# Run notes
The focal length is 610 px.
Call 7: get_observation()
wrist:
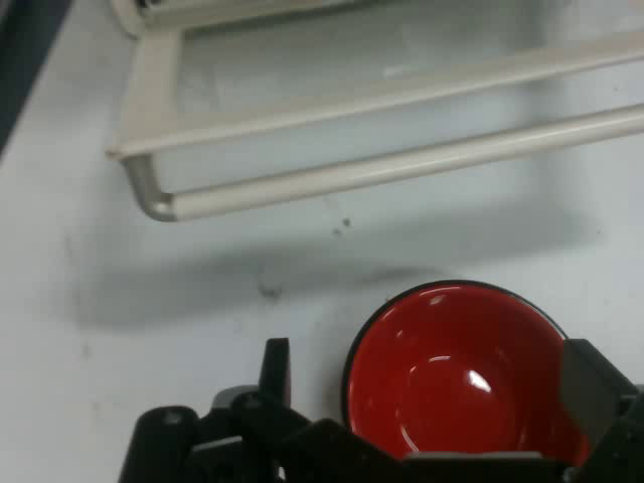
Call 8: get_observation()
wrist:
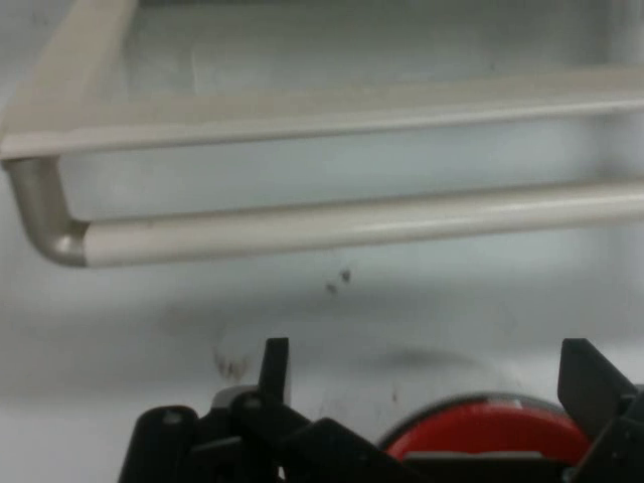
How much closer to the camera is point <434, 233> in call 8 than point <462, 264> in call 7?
0.229m
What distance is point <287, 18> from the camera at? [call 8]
0.418m
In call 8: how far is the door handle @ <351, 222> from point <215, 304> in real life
0.142m
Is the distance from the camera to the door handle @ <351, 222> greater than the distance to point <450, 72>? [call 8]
no
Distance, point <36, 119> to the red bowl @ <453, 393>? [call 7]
0.450m
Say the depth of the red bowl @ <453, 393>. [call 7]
0.442m
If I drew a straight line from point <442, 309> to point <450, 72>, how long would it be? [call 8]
0.163m
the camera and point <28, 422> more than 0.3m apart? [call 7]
yes
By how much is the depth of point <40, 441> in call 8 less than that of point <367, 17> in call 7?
0.222m
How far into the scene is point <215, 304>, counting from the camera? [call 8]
0.375m
